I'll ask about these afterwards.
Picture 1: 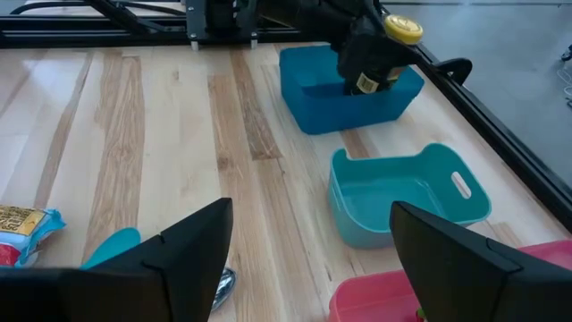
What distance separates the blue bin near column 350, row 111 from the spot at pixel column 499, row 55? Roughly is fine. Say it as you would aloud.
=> Three thousand eight millimetres.
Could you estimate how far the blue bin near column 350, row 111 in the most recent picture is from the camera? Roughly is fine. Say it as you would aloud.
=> Three hundred ninety-one millimetres.
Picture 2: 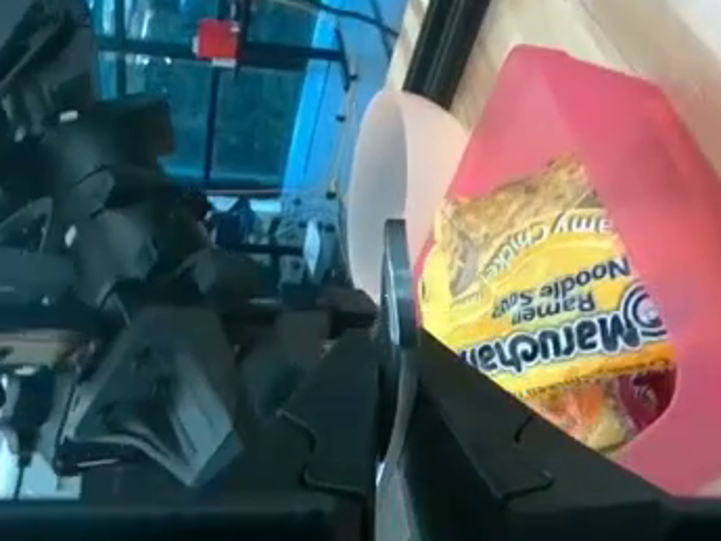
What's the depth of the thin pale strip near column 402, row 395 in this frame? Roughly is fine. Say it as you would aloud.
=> Eighty-nine millimetres.
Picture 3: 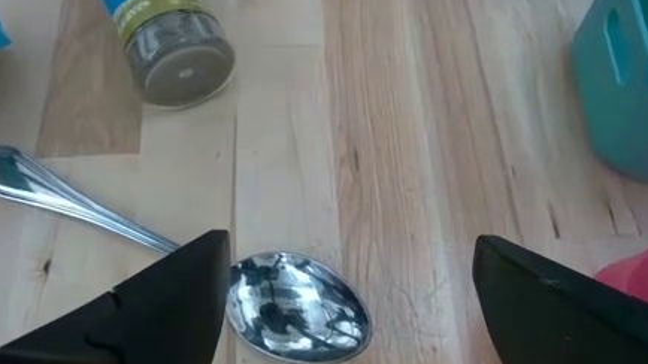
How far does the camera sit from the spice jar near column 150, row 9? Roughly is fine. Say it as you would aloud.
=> One hundred eighty-nine millimetres.
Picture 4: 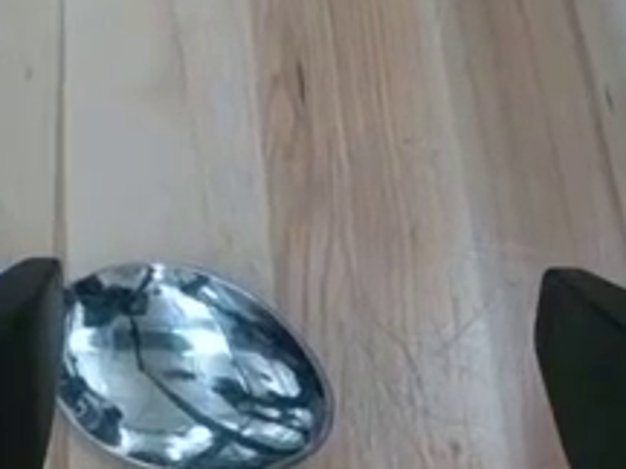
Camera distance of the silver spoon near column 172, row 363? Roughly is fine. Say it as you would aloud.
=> One hundred seventy-eight millimetres.
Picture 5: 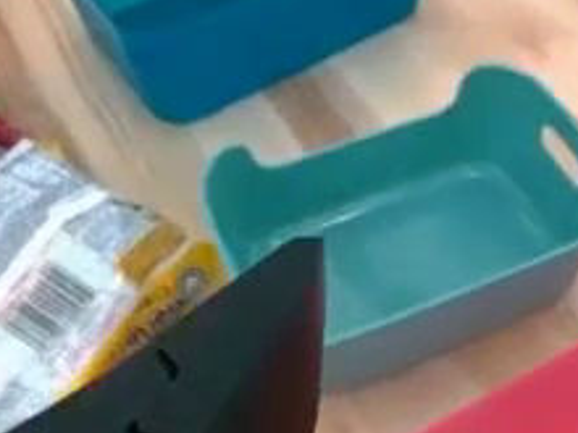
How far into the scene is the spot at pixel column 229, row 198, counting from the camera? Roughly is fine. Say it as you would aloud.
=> Three hundred fifty-one millimetres.
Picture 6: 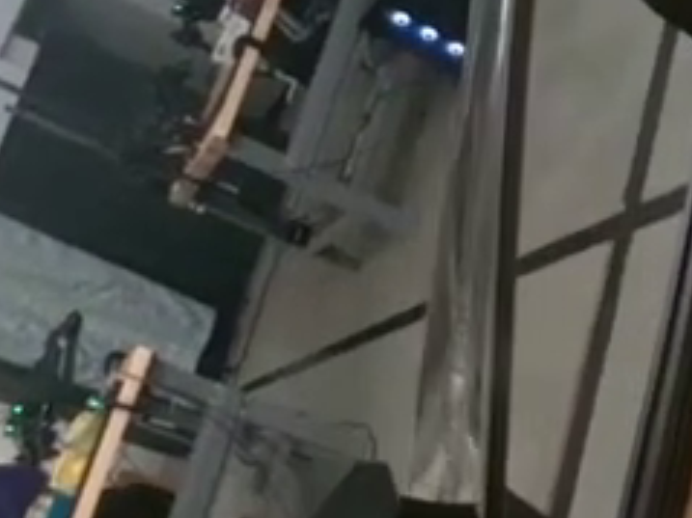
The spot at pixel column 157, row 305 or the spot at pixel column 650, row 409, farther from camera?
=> The spot at pixel column 157, row 305.
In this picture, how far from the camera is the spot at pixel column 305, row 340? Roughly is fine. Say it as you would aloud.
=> Four thousand one hundred fifty-four millimetres.
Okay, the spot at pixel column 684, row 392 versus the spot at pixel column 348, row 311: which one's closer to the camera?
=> The spot at pixel column 684, row 392.
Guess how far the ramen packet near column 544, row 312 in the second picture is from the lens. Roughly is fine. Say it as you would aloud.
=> Two hundred eighty-one millimetres.
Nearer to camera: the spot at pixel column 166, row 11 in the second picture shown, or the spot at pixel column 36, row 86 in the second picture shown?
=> The spot at pixel column 36, row 86 in the second picture shown.
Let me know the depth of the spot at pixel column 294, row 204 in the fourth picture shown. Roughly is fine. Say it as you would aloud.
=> Two hundred six millimetres.
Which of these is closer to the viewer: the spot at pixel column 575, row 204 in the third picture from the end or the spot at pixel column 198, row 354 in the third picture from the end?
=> The spot at pixel column 198, row 354 in the third picture from the end.
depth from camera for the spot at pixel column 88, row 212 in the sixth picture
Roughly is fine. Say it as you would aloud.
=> Three thousand nine hundred thirty-one millimetres.
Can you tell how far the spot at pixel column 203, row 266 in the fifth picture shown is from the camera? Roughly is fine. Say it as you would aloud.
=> Three hundred sixty-three millimetres.
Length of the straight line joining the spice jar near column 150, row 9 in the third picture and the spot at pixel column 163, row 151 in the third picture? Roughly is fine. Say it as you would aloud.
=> Sixty-one millimetres.
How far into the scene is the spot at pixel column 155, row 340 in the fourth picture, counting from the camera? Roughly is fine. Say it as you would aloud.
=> One hundred eighty millimetres.
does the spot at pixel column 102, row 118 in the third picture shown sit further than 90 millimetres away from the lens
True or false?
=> True.
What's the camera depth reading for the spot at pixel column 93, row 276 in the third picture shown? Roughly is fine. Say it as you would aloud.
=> One hundred ninety-three millimetres.
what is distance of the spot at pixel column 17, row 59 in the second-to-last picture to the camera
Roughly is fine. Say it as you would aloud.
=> Four hundred eighty-six millimetres.
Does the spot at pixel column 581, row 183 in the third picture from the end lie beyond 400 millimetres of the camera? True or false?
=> False.
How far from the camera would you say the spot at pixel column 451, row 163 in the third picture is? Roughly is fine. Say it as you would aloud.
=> Two hundred twenty millimetres.
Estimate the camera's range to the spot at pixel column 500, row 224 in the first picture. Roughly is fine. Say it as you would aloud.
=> Three hundred forty-five millimetres.
